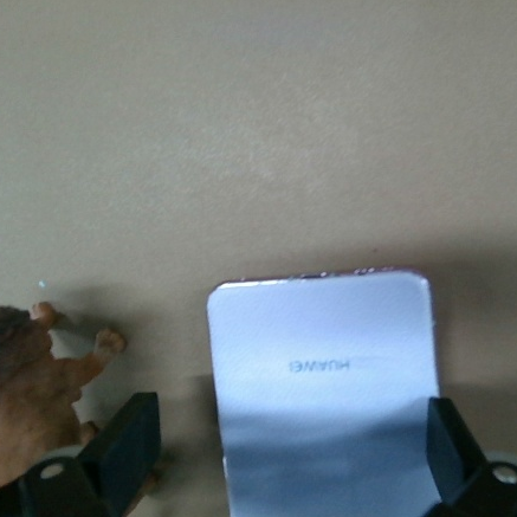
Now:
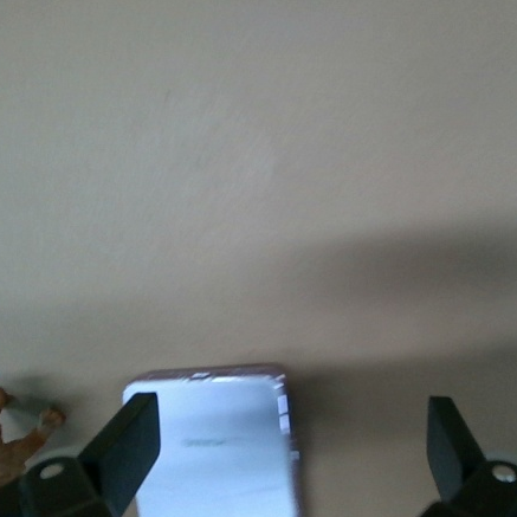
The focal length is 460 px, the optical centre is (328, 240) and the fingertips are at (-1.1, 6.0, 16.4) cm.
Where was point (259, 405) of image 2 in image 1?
[401, 309]
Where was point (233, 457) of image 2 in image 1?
[363, 385]
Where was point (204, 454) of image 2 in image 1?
[320, 382]
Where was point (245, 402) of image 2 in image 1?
[381, 307]
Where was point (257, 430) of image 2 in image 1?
[399, 344]
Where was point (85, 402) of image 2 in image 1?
[152, 321]
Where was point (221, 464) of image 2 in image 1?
[345, 394]
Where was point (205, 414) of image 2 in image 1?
[323, 325]
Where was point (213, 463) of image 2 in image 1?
[334, 392]
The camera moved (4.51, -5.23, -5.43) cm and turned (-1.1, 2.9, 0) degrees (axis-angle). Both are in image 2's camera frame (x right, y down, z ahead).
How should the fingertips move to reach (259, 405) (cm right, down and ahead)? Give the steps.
In image 1: (401, 309)
Lens distortion: small
Corrected for the turn = (401, 309) rotated by (1.1, -2.9, 0) degrees = (377, 300)
Parallax in x = 377 - 259 = 118 px
Pixels from centre = 377 - 328 = 49 px
Depth = (focal length · move right - pixels from centre · move ahead) / parallax = (460 · 4.51 - 49 · (-5.43)) / 118 = (2074.6 - (-266.07)) / 118 = 2340.67 / 118 = 19.8 cm
Right of the camera = (x - centre x) · depth / focal length = (259 - 328) · 19.8 / 460 = -3.0 cm
Down from the camera = (y - centre y) · depth / focal length = (405 - 240) · 19.8 / 460 = 7.1 cm
From the fingertips = (right, down, depth) - fingertips = (-3.0, 7.1, 19.8) - (-1.1, 6.0, 16.4) = (-1.9, 1.1, 3.4) cm
Is that point where the fingertips would close? no
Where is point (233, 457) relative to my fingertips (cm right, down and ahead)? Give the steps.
In image 1: (363, 385)
Lens distortion: small
Corrected for the turn = (363, 385) rotated by (1.1, -2.9, 0) degrees = (340, 375)
Parallax in x = 340 - 233 = 107 px
Pixels from centre = 340 - 328 = 12 px
Depth = (focal length · move right - pixels from centre · move ahead) / parallax = (460 · 4.51 - 12 · (-5.43)) / 107 = (2074.6 - (-65.16)) / 107 = 2139.76 / 107 = 20.0 cm
Right of the camera = (x - centre x) · depth / focal length = (233 - 328) · 20.0 / 460 = -4.1 cm
Down from the camera = (y - centre y) · depth / focal length = (457 - 240) · 20.0 / 460 = 9.4 cm
From the fingertips = (right, down, depth) - fingertips = (-4.1, 9.4, 20.0) - (-1.1, 6.0, 16.4) = (-3.0, 3.4, 3.6) cm
Is that point where the fingertips would close? no
